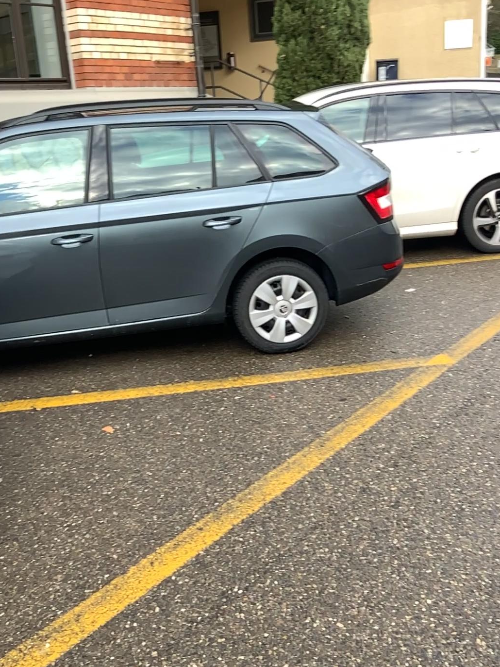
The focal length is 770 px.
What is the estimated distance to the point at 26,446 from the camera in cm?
368

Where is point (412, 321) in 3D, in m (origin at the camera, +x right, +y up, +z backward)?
(1.02, 0.07, -4.82)

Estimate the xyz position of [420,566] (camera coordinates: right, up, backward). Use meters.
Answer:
(0.58, -0.79, -2.59)

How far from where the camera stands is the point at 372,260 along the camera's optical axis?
4801 millimetres

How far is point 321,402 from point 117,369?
1.30m

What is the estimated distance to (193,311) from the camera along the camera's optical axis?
14.9 feet

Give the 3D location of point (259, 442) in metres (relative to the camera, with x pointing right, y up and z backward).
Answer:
(0.05, -0.50, -3.57)

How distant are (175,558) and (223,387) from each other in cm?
161

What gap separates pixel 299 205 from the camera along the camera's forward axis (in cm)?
452

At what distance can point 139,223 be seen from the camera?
4390 millimetres

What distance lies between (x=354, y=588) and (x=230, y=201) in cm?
259

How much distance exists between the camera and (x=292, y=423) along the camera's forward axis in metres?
3.74

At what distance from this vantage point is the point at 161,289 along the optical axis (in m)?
4.49

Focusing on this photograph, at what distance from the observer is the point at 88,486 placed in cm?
328

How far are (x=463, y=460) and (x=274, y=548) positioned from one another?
1013mm

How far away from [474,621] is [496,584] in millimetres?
207

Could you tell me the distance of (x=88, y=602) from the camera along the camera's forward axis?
98.8 inches
